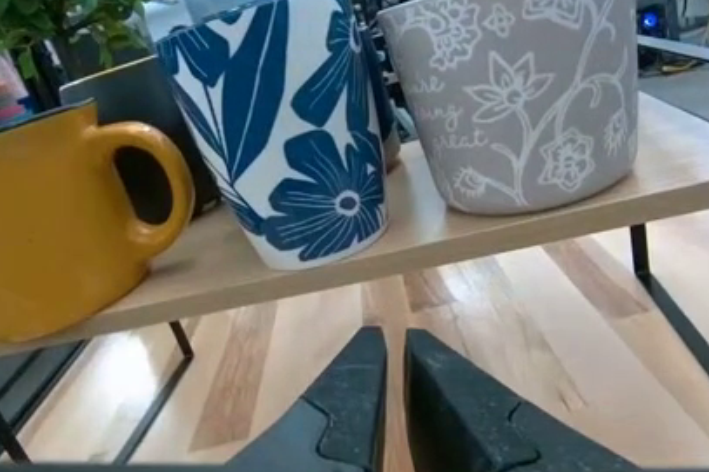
The real-world width of the white mug @ [283, 131] is close to 8 centimeters.
Based on the photo, the length of the white mug @ [283, 131] is estimated at 11 centimeters.
The grey mug @ [518, 87] lies at roughly 21 centimeters from the camera.
The white mug @ [283, 131] sits 23 centimeters from the camera.
